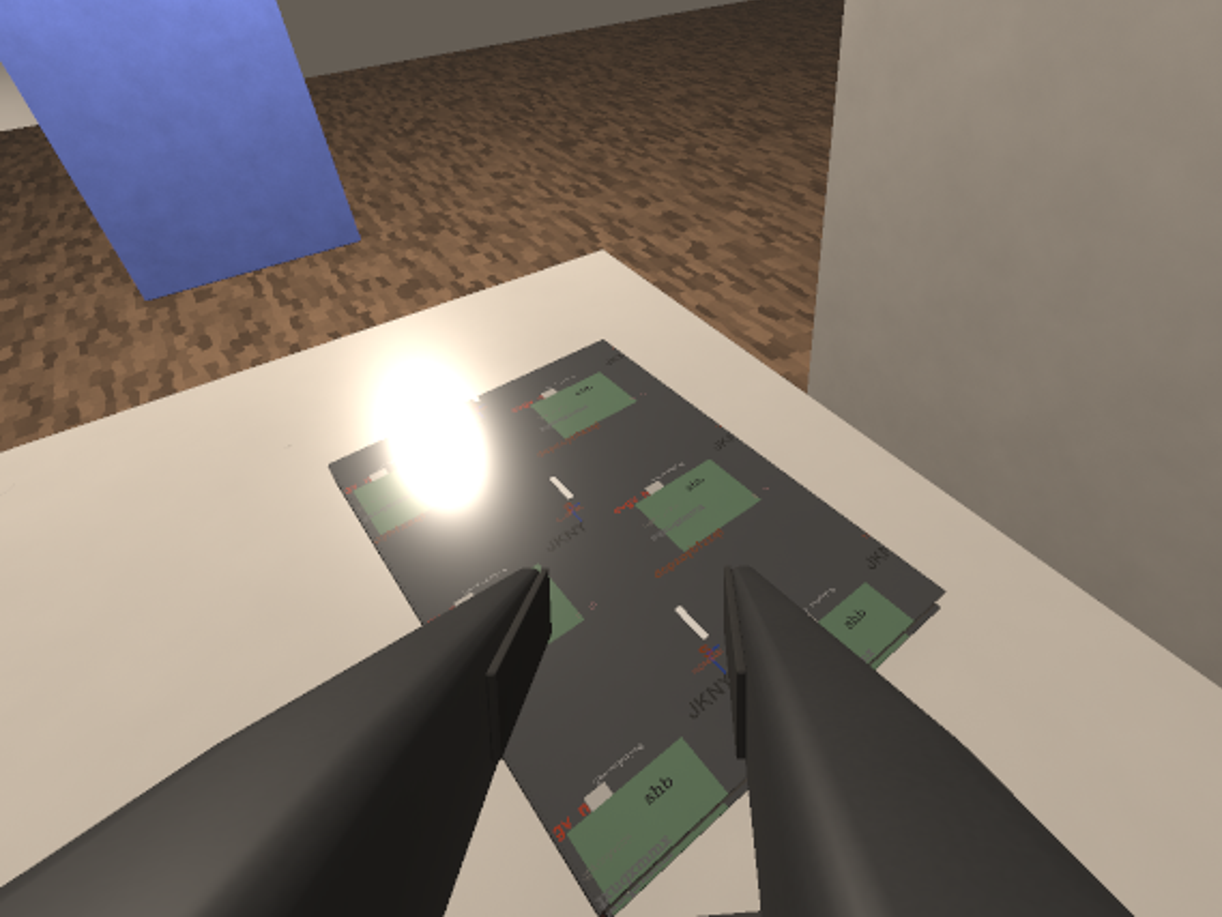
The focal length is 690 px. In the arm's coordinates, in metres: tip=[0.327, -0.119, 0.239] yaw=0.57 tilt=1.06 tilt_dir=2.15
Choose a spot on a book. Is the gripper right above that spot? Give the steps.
Book: at (621, 589)
Where the gripper would land if it went straight down: (674, 880)
Offset right in the image ≈ -0.021 m
Offset up in the image ≈ 0.098 m
Image right, in the arm's axes = (cos(yaw), sin(yaw)) = (cos(0.57), sin(0.57)) = (0.842, 0.540)
Image up, in the arm's axes = (-sin(yaw), cos(yaw)) = (-0.540, 0.842)
Move = offset right × image right + offset up × image up = -0.021 × (0.842, 0.540) + 0.098 × (-0.540, 0.842) = (-0.071, 0.071) m
New position = tip + move = (0.327, -0.119) + (-0.071, 0.071) = (0.256, -0.048) m
Distance to move = √((-0.071)² + 0.071²) = 0.100 m
Lined up (within 0.02 m)? 0.100 ≥ 0.02, so no
